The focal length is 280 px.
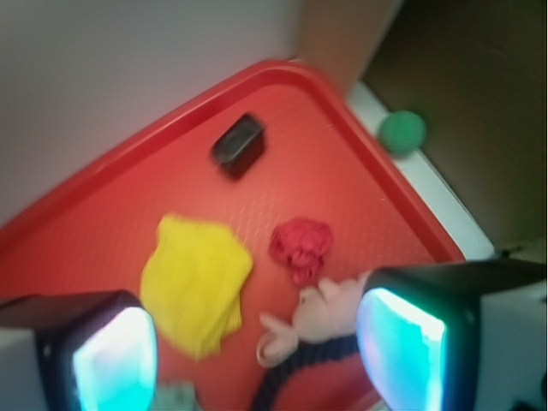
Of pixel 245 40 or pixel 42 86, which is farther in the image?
pixel 245 40

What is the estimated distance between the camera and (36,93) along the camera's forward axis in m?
0.177

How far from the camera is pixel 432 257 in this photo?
0.244 m

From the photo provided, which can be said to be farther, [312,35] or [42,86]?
[312,35]

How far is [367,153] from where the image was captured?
255mm

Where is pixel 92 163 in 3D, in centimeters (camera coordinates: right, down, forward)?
(-15.3, -4.2, 25.2)

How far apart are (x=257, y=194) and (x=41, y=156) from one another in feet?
0.598

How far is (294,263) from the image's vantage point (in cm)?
21.5

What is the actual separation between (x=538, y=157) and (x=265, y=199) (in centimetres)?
20.6

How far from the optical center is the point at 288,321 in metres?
0.236

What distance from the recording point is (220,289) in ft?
0.720

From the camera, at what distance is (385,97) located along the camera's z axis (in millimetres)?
268

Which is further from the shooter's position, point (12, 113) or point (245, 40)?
point (245, 40)

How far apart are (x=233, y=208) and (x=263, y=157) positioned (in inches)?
2.19

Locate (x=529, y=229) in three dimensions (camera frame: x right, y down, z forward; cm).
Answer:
(22.1, 1.6, 21.0)

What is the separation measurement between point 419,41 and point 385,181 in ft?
0.377

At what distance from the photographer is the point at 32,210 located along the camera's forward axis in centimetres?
24.4

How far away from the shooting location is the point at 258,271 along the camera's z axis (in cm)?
24.6

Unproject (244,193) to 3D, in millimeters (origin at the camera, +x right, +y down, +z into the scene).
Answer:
(-14, -14, 259)

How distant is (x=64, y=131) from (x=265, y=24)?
0.189m

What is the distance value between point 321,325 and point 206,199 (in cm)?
14.4
